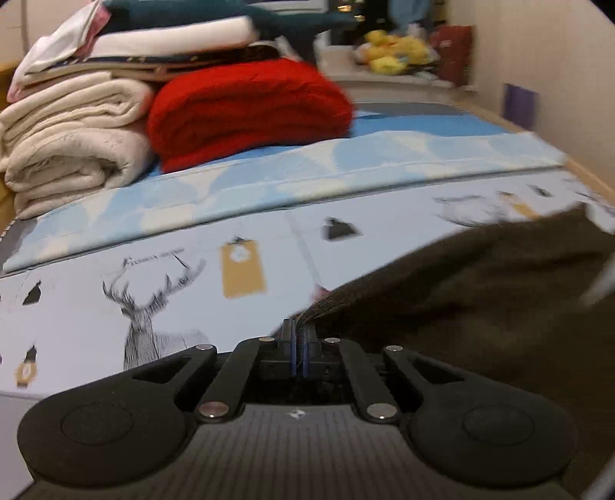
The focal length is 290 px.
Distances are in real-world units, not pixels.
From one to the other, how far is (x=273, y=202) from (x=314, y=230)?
11.5 cm

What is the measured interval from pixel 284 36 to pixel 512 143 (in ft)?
2.871

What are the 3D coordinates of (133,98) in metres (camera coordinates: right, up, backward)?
(-0.435, 0.410, -0.568)

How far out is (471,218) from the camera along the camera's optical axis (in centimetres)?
47.0

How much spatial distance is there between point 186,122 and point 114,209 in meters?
0.273

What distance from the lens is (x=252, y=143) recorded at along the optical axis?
0.712 metres

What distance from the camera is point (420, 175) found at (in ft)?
1.953

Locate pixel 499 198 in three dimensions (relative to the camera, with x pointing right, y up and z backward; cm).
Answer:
(45.3, 13.0, -52.6)

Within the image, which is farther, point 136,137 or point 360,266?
point 136,137

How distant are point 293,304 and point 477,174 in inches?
23.32

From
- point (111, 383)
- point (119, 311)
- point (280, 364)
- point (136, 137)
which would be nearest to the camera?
point (111, 383)

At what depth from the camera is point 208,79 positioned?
0.577m

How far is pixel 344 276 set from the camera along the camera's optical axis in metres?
0.386

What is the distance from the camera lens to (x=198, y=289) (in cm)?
38.0

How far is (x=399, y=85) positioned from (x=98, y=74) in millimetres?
1262

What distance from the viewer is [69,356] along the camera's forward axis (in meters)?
0.283

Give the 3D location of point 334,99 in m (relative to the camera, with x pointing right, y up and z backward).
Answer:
(0.094, 0.421, -0.684)

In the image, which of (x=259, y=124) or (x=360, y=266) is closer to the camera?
(x=360, y=266)

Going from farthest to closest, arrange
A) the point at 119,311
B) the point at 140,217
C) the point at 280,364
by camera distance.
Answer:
the point at 140,217 > the point at 119,311 > the point at 280,364

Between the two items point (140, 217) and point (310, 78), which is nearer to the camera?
point (140, 217)

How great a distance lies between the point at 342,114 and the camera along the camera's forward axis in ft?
2.325

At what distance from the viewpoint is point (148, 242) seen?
0.467 meters

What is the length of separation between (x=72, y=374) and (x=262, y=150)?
0.658 metres
